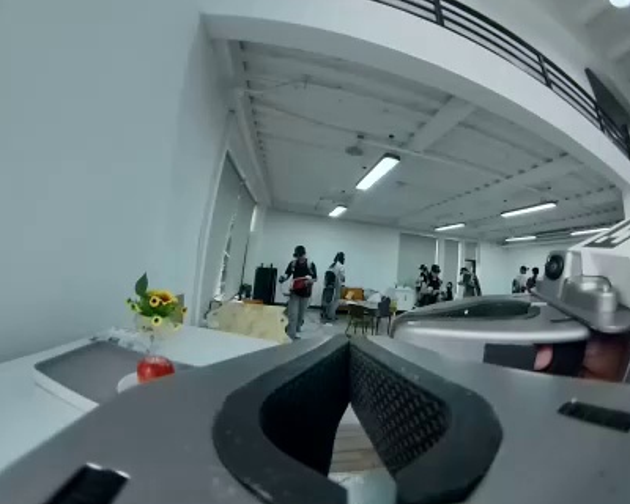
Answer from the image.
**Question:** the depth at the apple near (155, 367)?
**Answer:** 42.6 centimetres

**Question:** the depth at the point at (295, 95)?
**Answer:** 198.9 centimetres

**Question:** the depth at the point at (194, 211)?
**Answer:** 176.9 centimetres

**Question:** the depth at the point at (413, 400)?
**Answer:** 6.6 centimetres

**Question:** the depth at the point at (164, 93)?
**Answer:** 96.0 centimetres

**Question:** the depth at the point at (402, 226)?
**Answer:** 433.8 centimetres

